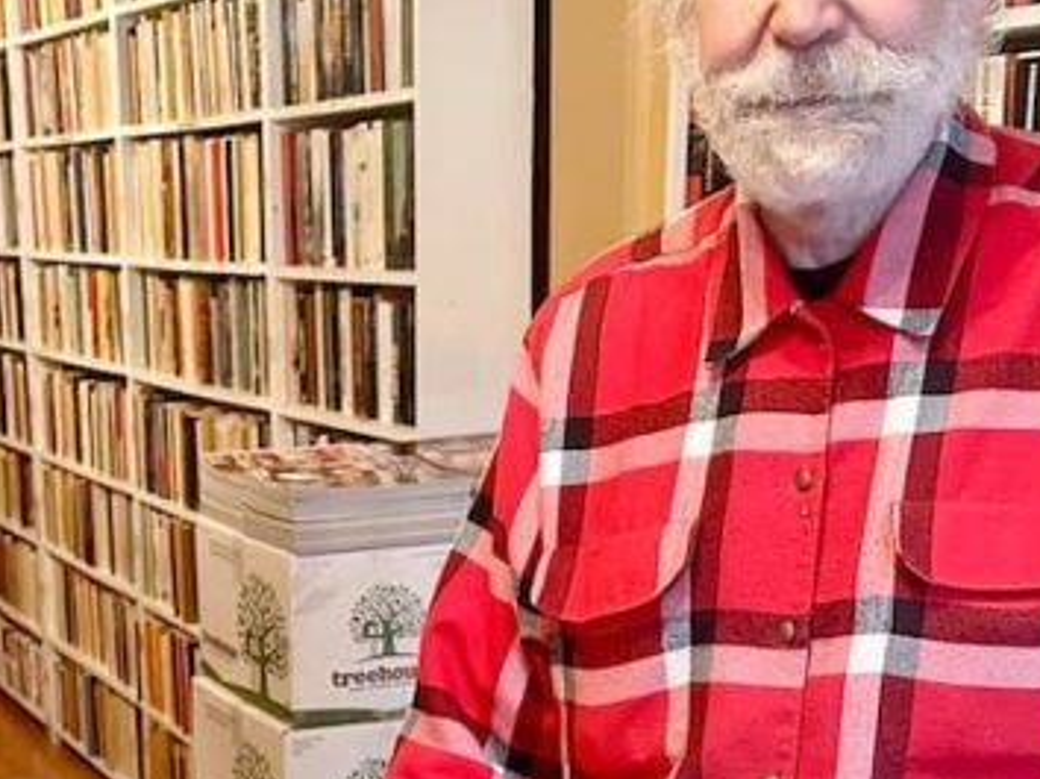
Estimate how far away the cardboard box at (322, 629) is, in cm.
264.8
